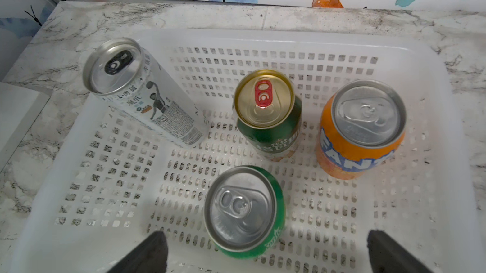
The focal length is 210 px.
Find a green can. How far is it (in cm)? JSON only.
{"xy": [245, 206], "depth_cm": 14.8}
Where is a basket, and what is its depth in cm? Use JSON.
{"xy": [125, 185], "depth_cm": 23.8}
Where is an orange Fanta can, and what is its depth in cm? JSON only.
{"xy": [363, 117], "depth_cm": 15.7}
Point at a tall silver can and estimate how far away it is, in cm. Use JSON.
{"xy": [125, 77], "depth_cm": 16.5}
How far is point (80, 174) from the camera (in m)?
0.197
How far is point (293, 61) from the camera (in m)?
0.233
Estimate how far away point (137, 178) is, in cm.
25.2
